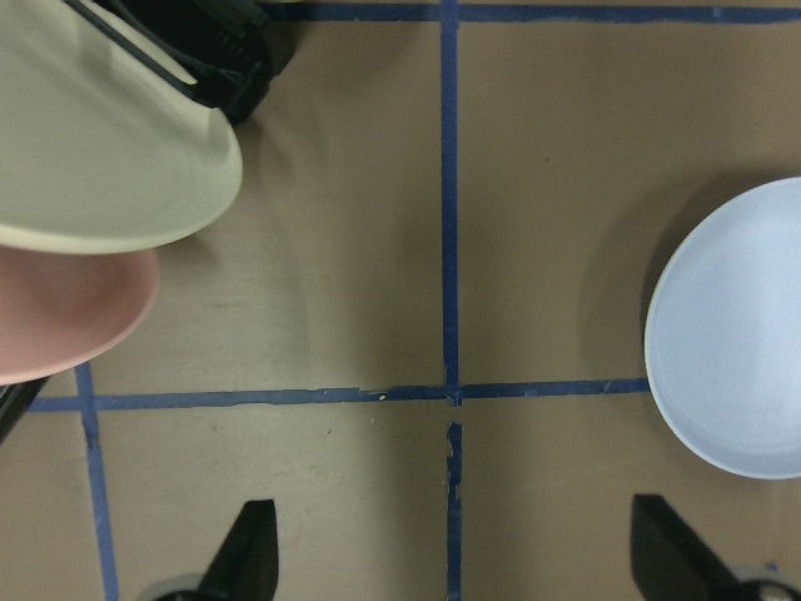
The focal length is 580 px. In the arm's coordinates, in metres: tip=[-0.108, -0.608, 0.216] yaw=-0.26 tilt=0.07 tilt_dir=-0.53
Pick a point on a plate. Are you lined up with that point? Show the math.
Plate: at (724, 312)
Where the gripper would land: (401, 345)
Gap right in the image ≈ 0.217 m
Gap up in the image ≈ 0.016 m
Image right, in the arm's axes = (cos(yaw), sin(yaw)) = (cos(-0.26), sin(-0.26)) = (0.966, -0.257)
Image up, in the arm's axes = (-sin(yaw), cos(yaw)) = (0.257, 0.966)
Move = gap right · image right + gap up · image up = 0.217 · (0.966, -0.257) + 0.016 · (0.257, 0.966) = (0.214, -0.040) m
New position = tip + move = (-0.108, -0.608) + (0.214, -0.040) = (0.106, -0.648) m
Length of the move = √(0.214² + (-0.040)²) = 0.218 m
Lined up (within 0.02 m)? 0.218 ≥ 0.02, so no
